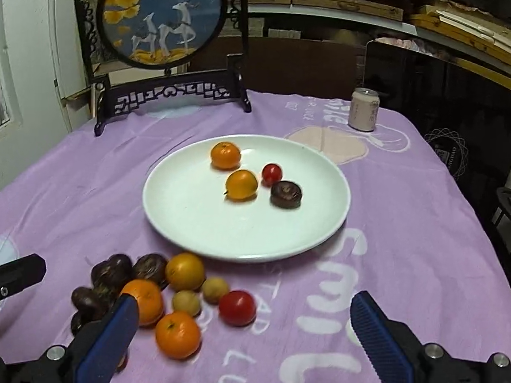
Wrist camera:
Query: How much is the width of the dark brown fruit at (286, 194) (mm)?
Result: Measured across, the dark brown fruit at (286, 194) comes to 38 millimetres.
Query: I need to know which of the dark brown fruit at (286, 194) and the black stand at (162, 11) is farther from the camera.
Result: Of the dark brown fruit at (286, 194) and the black stand at (162, 11), the camera is farther from the black stand.
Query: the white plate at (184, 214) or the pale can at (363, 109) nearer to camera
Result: Of the two, the white plate at (184, 214) and the pale can at (363, 109), the one nearest the camera is the white plate.
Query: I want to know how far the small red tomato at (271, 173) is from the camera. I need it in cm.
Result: The estimated depth of the small red tomato at (271, 173) from the camera is 35.6 centimetres.
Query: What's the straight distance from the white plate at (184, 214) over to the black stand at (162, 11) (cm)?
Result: The actual distance between the white plate at (184, 214) and the black stand at (162, 11) is close to 50.7 centimetres.
